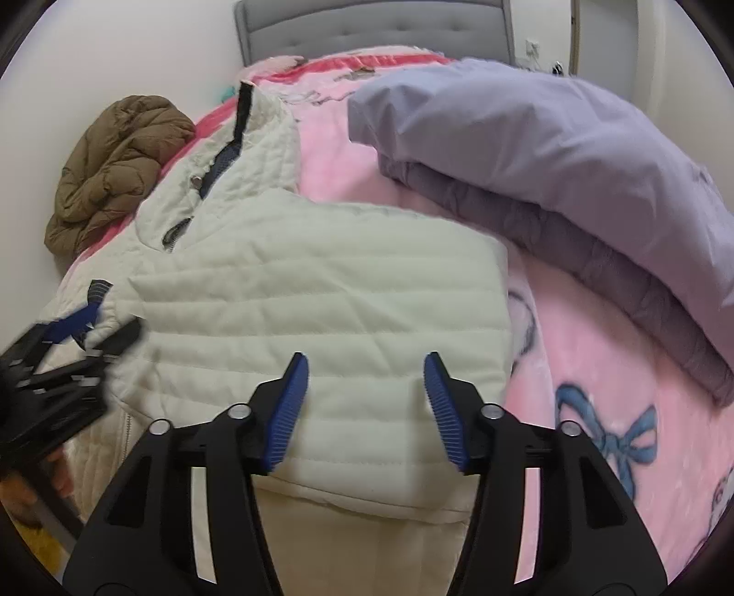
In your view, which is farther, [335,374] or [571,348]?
[571,348]

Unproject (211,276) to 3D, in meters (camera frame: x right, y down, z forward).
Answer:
(-0.121, -0.010, 0.201)

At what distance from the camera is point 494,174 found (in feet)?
0.666

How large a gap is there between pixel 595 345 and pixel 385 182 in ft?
0.976

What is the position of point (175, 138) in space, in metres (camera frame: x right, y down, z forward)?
(-0.511, -0.408, 0.558)

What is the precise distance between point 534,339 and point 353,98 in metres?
0.281

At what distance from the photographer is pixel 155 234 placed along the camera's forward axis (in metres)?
0.275

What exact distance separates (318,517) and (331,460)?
0.038 metres

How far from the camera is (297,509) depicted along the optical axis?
0.117 m

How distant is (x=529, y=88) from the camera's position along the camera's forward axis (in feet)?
0.519

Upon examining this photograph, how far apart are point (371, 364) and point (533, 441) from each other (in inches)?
3.81

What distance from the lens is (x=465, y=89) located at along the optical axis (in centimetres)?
18.5

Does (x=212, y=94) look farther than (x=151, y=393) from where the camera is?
Yes

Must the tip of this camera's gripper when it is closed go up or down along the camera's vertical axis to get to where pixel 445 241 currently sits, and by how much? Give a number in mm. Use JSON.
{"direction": "up", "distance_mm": 70}

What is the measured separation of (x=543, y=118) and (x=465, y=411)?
8.06 inches

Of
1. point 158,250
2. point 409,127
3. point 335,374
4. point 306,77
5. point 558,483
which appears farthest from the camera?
point 306,77

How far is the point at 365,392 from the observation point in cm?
14.2

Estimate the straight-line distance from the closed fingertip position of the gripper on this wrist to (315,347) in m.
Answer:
0.043

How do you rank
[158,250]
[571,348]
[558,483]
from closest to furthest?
[558,483] < [571,348] < [158,250]

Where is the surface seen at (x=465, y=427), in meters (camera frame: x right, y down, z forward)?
(0.029, 0.040, 0.072)

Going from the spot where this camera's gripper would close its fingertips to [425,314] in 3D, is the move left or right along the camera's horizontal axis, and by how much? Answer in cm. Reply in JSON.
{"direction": "right", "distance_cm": 3.4}

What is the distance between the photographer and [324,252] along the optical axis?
0.197 m

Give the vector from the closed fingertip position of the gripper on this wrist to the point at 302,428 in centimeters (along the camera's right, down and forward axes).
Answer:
(-3.4, 3.8, 0.7)

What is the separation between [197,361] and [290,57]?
1.627 m

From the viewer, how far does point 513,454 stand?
5.7 cm

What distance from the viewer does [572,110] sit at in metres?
0.139

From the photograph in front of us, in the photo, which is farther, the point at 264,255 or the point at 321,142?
the point at 321,142
